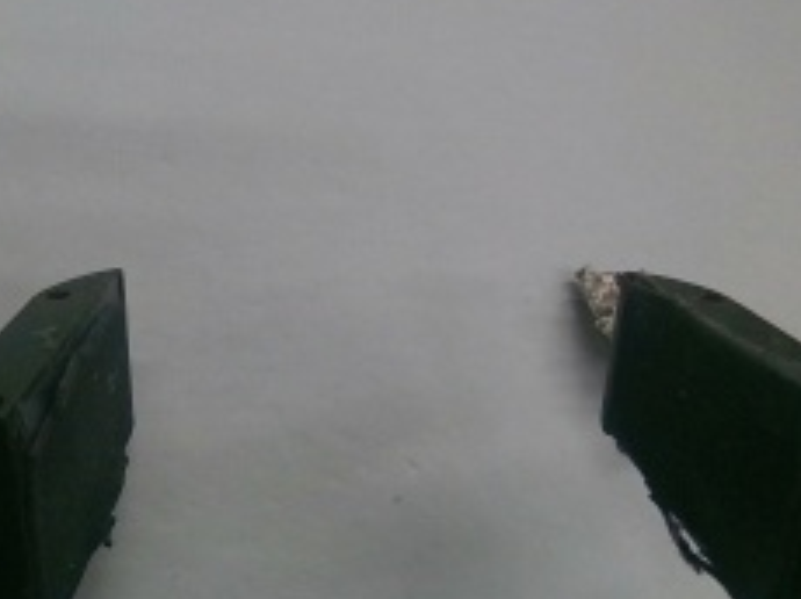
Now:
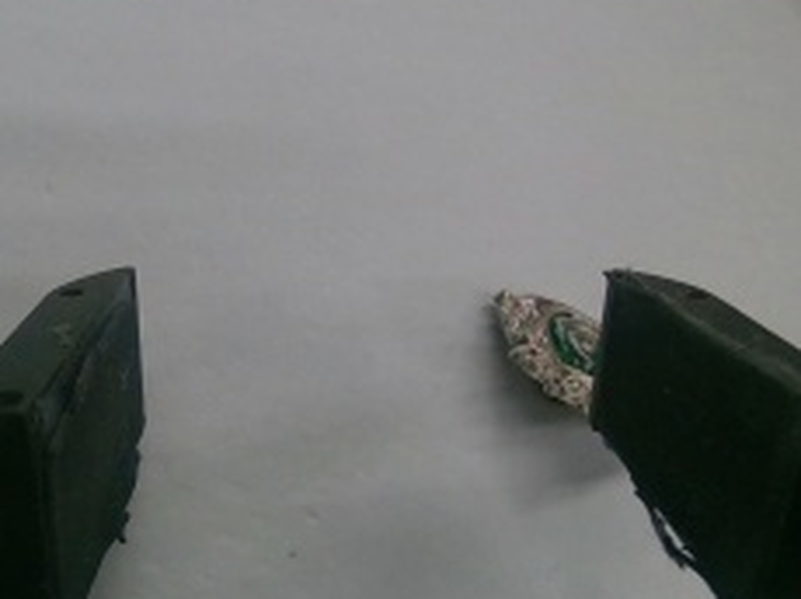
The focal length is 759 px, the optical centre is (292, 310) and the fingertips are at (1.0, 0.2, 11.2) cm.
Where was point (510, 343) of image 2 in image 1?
[594, 314]
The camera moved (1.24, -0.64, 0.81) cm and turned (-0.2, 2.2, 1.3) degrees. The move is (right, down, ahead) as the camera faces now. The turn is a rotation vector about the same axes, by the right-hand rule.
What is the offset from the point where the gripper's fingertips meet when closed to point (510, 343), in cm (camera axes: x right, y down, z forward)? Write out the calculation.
Match in image 1: (594, 314)
Lens distortion: small
Corrected for the turn = (594, 314) rotated by (0.2, -2.2, -1.3) degrees = (561, 305)
Disparity in x = 561 - 510 = 51 px
Pixels from centre = 561 - 292 = 269 px
Depth = (focal length · move right - pixels from centre · move ahead) / disparity = (759 · 1.24 - 269 · 0.81) / 51 = (941.16 - 217.89) / 51 = 723.27 / 51 = 14.2 cm
Right of the camera = (x - centre x) · depth / focal length = (510 - 292) · 14.2 / 759 = 4.1 cm
Down from the camera = (y - centre y) · depth / focal length = (343 - 310) · 14.2 / 759 = 0.6 cm
Offset = (right, down, depth) - fingertips = (4.1, 0.6, 14.2) - (1.0, 0.2, 11.2) = (3.1, 0.4, 3.0) cm
Is that point where the fingertips would close? no
